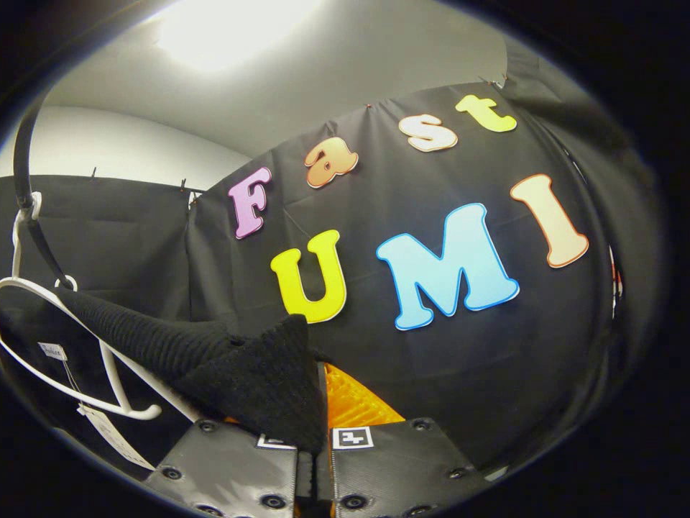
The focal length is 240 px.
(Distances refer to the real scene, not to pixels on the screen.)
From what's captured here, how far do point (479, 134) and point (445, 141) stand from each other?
14.6cm

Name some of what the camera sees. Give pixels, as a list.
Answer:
- tag [101, 428]
- garment [255, 370]

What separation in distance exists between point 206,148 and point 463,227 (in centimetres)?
345.3

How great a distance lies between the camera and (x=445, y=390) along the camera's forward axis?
47.1 cm

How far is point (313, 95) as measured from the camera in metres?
1.965

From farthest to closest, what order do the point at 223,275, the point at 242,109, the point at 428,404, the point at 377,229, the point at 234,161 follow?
the point at 234,161 → the point at 242,109 → the point at 223,275 → the point at 377,229 → the point at 428,404

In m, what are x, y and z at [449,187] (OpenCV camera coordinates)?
(0.317, -0.239, 0.608)

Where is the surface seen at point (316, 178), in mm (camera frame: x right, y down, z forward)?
(-104, -357, 850)

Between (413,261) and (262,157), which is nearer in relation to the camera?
(413,261)

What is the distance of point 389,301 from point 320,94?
2.631 m

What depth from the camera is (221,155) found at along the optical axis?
9.091 feet

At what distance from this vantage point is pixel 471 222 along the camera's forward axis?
55.3 cm

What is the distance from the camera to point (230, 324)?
859 mm

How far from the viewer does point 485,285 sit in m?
0.503

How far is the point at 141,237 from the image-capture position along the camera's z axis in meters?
0.976

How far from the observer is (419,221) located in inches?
24.77

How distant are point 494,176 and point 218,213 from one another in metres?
1.245

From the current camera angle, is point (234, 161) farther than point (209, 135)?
Yes
